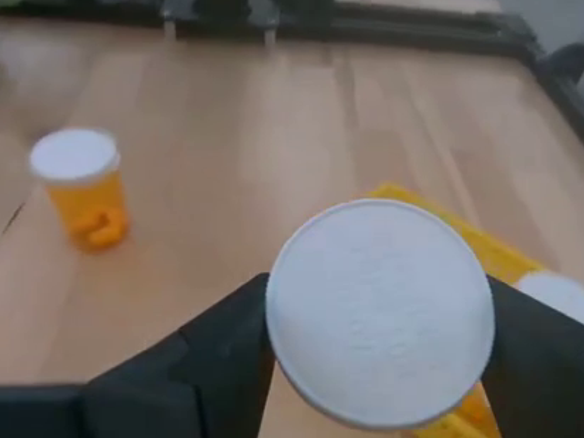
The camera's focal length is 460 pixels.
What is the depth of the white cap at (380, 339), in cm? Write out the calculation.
Actual span ≈ 4.4 cm
Edge pixels: (380, 200), (380, 428)
Span in the image = 428 − 200 = 228 px
Depth = focal length × actual span ÷ span in the image = 460 × 4.4 ÷ 228 = 8.9 cm
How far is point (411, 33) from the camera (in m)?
0.546
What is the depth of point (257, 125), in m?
0.407
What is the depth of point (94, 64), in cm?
44.3
